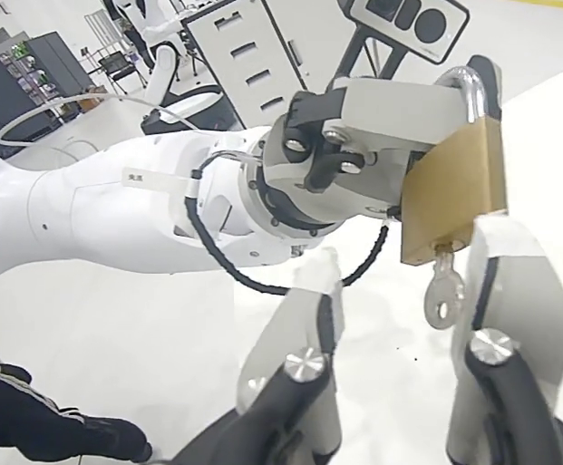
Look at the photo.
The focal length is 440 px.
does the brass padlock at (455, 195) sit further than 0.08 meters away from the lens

yes

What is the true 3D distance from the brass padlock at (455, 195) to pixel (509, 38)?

3.21 meters

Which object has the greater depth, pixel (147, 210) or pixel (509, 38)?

pixel (509, 38)

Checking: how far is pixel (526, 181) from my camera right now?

0.46 meters

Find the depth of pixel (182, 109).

3.17 meters

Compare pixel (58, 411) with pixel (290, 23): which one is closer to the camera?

pixel (58, 411)

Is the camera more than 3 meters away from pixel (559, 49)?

no

